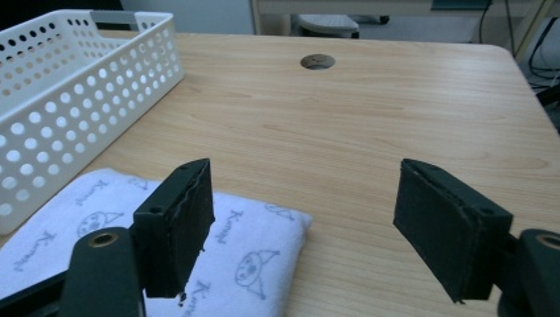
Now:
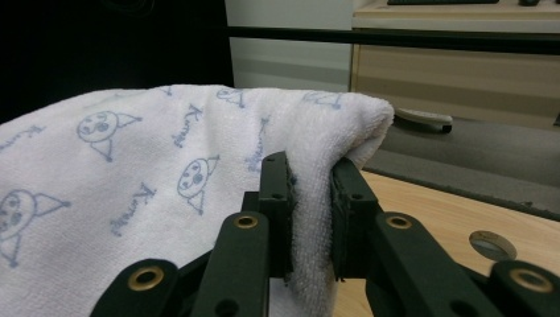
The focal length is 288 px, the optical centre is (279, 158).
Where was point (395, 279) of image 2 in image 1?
on the gripper
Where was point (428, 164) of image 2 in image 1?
hidden
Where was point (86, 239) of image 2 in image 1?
out of view
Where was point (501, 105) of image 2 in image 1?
out of view
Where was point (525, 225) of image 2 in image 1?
[349, 45]
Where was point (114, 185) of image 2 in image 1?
out of view
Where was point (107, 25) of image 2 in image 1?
out of view
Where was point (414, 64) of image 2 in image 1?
out of view
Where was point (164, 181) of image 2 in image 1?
out of view
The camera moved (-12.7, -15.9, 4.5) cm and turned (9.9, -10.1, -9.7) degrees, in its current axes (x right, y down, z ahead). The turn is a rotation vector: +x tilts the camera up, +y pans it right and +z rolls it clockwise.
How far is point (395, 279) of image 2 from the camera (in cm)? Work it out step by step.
Match in image 1: it moves with the camera, so can't triangulate
Estimated depth ≈ 5.8 cm
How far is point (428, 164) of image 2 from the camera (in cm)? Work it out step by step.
Match in image 1: hidden, so can't triangulate
Estimated depth ≈ 144.7 cm
